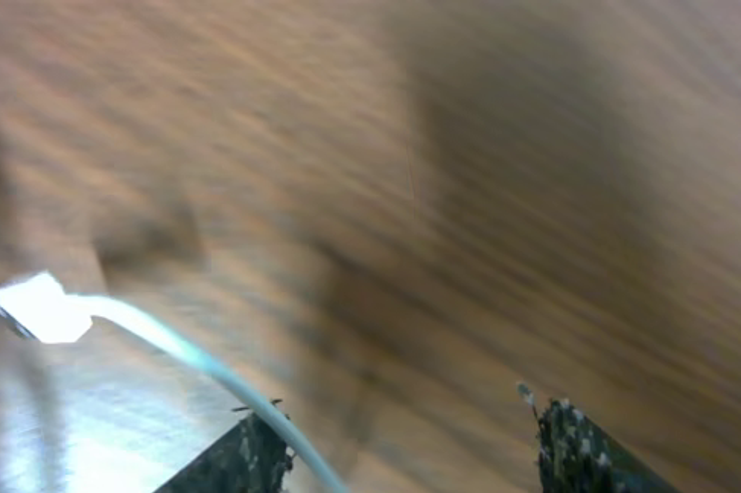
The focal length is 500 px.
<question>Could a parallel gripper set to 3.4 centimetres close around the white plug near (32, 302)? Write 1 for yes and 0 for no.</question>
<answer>1</answer>
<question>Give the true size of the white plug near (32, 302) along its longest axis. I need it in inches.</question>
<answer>1</answer>
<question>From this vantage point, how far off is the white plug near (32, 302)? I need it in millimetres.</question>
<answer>134</answer>
